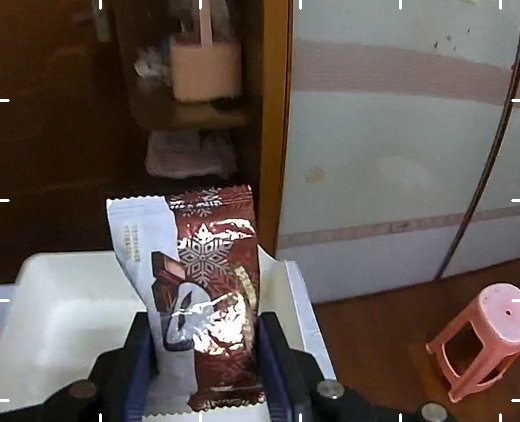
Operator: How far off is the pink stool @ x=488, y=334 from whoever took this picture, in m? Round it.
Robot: 0.83
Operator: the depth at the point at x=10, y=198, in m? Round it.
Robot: 1.37
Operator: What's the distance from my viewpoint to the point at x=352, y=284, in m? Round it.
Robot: 1.22
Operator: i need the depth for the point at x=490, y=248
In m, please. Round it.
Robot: 1.32
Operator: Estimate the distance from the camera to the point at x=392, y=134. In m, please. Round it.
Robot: 0.86
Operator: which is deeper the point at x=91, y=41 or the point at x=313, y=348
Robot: point at x=91, y=41
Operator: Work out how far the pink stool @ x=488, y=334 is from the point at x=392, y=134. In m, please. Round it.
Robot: 0.63
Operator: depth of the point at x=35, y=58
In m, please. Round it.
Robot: 1.05
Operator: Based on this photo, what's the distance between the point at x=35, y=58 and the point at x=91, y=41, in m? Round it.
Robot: 0.23
